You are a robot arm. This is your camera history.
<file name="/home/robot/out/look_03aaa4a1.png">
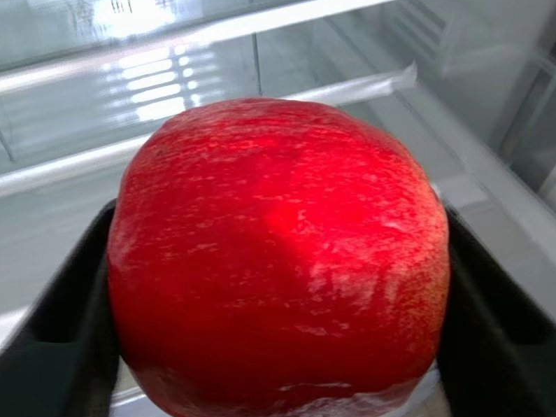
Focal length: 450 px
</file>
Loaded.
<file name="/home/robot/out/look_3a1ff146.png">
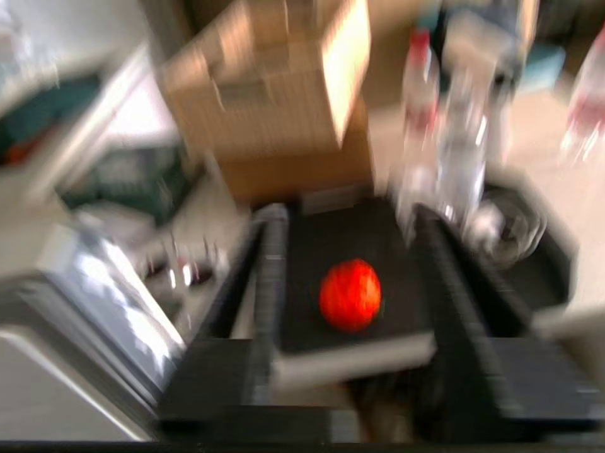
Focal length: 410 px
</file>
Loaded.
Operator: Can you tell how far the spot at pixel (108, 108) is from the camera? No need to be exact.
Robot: about 1.44 m
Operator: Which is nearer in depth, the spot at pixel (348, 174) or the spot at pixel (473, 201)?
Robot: the spot at pixel (473, 201)
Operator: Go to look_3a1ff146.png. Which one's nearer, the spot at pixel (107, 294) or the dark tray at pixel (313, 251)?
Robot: the spot at pixel (107, 294)
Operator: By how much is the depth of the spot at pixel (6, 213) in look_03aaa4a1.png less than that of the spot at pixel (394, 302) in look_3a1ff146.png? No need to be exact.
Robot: 0.23 m
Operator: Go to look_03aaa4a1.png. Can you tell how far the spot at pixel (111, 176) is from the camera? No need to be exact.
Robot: about 0.38 m
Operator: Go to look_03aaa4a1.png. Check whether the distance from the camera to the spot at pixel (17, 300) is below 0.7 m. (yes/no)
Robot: yes
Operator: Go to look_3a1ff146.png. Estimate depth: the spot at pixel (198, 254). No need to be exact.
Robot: about 0.75 m
